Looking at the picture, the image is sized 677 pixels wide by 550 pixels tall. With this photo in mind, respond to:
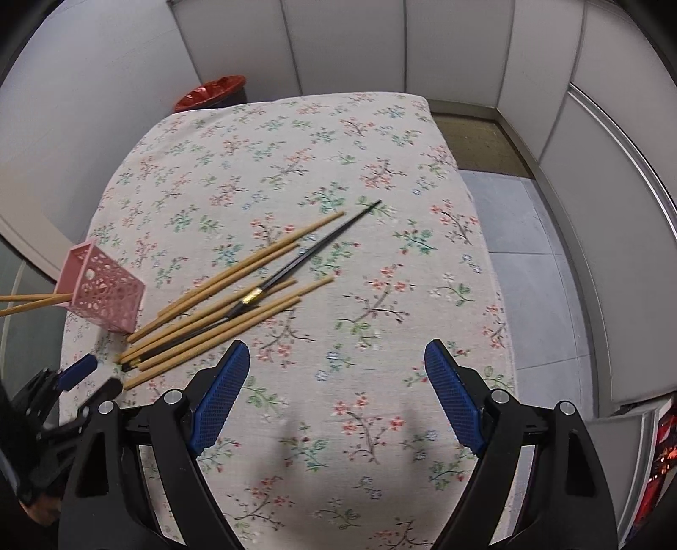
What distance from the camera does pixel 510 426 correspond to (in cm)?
5.7

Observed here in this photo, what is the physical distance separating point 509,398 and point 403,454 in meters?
0.132

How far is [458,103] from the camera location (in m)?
0.801

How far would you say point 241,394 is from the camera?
0.198m

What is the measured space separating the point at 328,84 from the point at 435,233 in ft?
2.882

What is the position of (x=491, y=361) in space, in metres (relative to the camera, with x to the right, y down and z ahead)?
(0.127, 0.070, 0.182)

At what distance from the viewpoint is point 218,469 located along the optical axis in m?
0.164

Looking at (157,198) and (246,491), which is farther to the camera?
(157,198)

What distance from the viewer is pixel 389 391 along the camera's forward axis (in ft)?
0.612

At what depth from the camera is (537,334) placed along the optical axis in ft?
1.546

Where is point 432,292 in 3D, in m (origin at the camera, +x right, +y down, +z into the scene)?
(0.082, 0.014, 0.220)

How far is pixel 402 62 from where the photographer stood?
2.233ft

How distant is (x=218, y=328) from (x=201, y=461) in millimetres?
132

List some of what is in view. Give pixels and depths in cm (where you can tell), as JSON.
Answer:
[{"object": "gold band", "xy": [251, 296]}, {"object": "red bin", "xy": [211, 91], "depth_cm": 68.6}, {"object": "pink perforated basket", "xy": [105, 292]}, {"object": "floor", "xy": [507, 212], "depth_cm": 63.1}, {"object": "floral tablecloth", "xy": [296, 148], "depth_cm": 33.5}]

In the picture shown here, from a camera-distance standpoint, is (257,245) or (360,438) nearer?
(360,438)

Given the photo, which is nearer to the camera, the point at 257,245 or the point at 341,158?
the point at 257,245

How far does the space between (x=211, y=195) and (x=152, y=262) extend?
0.123 meters

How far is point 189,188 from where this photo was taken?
330 mm
